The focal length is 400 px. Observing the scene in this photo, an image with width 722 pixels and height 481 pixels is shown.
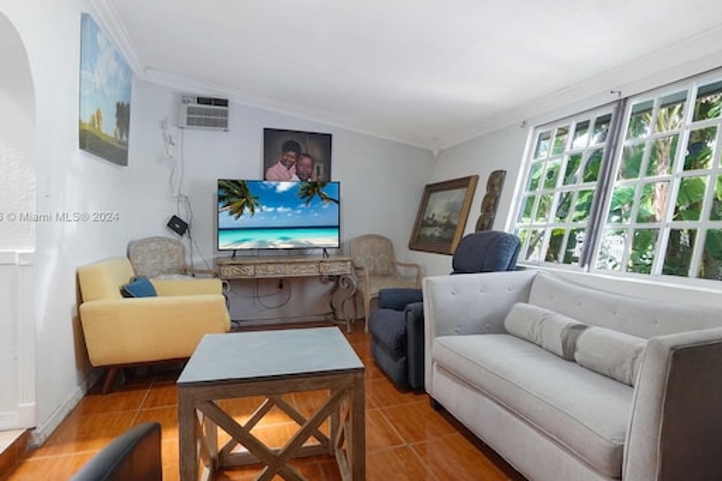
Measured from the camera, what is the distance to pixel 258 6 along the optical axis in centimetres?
243

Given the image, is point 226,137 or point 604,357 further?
point 226,137

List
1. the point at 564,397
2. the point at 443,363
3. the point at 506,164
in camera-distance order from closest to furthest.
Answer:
the point at 564,397 → the point at 443,363 → the point at 506,164

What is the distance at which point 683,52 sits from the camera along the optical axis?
6.95ft

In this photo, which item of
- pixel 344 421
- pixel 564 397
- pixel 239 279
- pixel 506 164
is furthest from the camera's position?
pixel 239 279

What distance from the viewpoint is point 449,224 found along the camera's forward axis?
4.27m

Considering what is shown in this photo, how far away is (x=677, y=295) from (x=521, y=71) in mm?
1745

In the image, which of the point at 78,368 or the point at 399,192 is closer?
the point at 78,368

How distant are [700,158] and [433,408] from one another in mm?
2167

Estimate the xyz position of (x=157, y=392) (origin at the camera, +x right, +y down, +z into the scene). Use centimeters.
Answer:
(-132, 99, 277)

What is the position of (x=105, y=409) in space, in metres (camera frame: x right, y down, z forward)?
(-1.50, 0.99, 2.52)

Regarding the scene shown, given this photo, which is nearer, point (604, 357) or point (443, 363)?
point (604, 357)

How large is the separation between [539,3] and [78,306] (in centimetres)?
320

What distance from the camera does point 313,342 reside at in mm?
1806

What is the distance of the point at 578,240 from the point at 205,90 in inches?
151

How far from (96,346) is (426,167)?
3758mm

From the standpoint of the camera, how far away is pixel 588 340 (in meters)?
1.80

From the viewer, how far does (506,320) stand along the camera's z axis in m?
2.39

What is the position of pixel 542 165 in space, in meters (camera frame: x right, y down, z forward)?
(1.58, -0.66, 3.31)

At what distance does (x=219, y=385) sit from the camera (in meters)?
1.39

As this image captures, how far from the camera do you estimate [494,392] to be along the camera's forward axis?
1.78 m

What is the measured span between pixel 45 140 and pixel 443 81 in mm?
2561

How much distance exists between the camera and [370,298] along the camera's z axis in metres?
3.99
